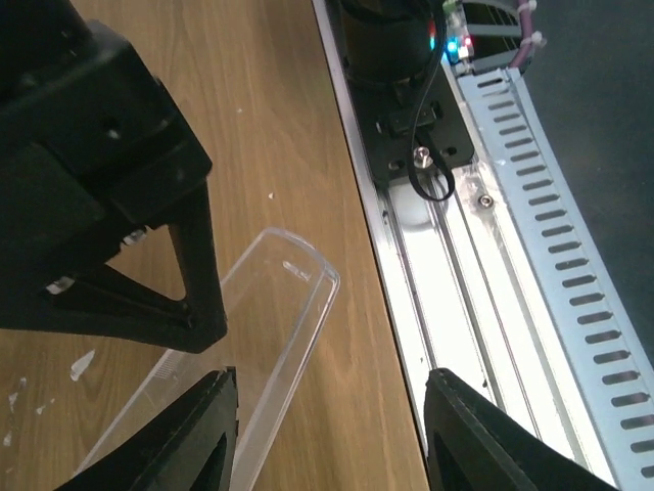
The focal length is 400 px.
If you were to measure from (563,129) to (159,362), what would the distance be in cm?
30.8

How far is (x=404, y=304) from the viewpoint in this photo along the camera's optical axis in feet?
0.810

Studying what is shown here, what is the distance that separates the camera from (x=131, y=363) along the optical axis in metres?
0.262

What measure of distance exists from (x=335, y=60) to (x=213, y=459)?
1.017 ft

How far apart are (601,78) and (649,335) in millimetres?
175

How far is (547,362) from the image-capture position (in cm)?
22.1

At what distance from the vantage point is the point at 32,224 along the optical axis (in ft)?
0.233

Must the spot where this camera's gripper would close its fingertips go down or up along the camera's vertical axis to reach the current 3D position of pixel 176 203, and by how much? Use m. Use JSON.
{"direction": "up", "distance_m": 0.046}

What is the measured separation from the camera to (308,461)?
0.225m

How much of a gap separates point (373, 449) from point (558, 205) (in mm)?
185

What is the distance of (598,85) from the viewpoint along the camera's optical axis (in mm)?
272

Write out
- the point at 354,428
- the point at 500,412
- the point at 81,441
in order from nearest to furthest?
the point at 500,412 → the point at 354,428 → the point at 81,441

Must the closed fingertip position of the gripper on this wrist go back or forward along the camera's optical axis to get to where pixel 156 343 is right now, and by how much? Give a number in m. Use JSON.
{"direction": "forward", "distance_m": 0.039}

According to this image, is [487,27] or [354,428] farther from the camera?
[487,27]

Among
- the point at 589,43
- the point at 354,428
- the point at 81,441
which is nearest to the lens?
the point at 354,428

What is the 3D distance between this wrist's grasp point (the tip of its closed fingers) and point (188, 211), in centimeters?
5.9

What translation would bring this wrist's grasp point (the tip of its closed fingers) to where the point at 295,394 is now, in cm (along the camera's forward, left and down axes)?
(14.3, 1.8, 5.2)

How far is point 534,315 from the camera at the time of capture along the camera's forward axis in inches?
9.05

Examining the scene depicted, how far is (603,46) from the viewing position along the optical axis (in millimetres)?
281

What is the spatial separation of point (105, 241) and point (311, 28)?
1.010 ft

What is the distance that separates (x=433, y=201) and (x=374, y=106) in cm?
8.5

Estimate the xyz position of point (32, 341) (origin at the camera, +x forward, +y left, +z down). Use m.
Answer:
(0.280, 0.207, 0.064)

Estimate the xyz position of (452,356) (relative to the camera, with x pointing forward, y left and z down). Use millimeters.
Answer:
(231, -73, 62)

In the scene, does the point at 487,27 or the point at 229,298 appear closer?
the point at 229,298

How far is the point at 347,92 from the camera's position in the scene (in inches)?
12.16

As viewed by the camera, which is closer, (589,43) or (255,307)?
(255,307)

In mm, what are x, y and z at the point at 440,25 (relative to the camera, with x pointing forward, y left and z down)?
(243, -71, -138)
